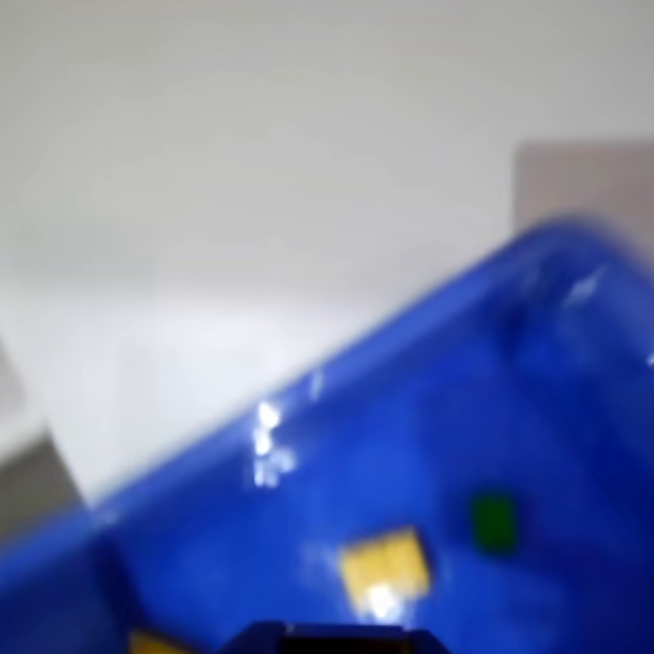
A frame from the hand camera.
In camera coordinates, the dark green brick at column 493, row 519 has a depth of 7 in.
